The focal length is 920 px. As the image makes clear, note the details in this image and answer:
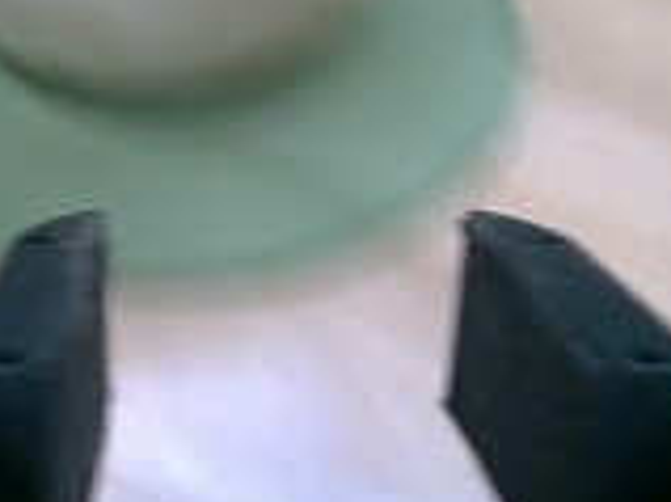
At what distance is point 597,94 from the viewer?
8.35 inches

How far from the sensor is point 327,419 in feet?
0.51

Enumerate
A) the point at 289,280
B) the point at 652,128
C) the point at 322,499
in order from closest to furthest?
the point at 322,499 → the point at 289,280 → the point at 652,128

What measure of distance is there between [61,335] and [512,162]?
13.8 cm

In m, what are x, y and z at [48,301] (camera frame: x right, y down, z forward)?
(-0.025, 0.004, 0.079)

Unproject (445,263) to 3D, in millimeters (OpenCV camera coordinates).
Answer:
(20, 2, 178)

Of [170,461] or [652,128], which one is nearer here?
[170,461]

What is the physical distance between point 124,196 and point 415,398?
0.218 ft

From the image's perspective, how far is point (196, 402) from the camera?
0.503ft

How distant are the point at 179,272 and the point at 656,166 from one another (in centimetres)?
10.2

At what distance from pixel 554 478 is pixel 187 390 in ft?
0.28

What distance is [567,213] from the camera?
18.9 cm

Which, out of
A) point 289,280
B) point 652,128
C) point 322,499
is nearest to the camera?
point 322,499

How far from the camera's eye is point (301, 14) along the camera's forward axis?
0.568 ft

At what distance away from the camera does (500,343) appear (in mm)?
93

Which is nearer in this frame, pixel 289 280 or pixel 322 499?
pixel 322 499

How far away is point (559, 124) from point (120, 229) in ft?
0.32

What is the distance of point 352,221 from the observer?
6.95 inches

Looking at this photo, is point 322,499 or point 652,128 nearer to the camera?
point 322,499

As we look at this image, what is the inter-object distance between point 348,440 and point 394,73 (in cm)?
8.6

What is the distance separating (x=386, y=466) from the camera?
0.15 m

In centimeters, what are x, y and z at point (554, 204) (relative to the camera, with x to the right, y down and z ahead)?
(4.3, -0.9, 19.0)

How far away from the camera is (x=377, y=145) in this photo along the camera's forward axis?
189 millimetres
